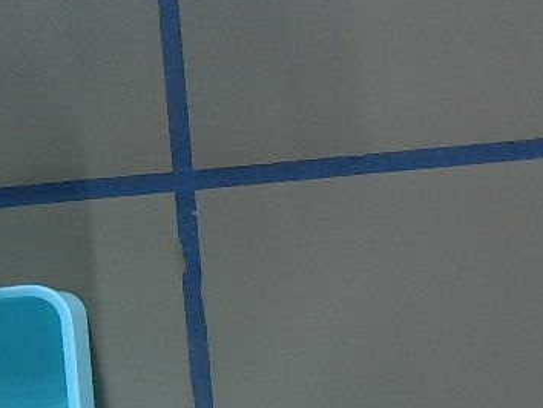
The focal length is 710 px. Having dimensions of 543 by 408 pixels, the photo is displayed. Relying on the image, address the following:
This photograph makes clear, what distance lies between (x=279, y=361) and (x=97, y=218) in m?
0.117

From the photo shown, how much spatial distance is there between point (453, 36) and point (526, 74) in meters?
0.043

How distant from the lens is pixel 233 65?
36.2cm

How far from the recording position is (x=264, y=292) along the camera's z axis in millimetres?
358

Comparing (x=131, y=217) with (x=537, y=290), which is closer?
(x=131, y=217)

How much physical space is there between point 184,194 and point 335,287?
9.0cm

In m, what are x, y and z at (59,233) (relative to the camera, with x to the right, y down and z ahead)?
(-0.106, 0.015, 0.347)

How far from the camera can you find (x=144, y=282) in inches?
13.82

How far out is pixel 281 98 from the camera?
0.364 m

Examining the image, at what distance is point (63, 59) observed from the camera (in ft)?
1.154

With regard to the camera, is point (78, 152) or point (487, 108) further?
point (487, 108)

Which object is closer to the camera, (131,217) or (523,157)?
(131,217)

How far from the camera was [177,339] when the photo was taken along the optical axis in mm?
352

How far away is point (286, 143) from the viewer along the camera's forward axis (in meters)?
0.363

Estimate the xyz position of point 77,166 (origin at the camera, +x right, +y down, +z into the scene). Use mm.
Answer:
(-97, -19, 350)

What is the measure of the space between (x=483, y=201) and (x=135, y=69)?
0.189 m

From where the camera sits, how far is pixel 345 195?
36.6 centimetres

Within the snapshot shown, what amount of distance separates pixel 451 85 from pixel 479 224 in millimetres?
72

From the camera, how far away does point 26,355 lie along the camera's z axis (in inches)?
13.39

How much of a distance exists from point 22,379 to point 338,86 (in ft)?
0.710

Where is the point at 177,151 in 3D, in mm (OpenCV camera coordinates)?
(-48, -27, 356)
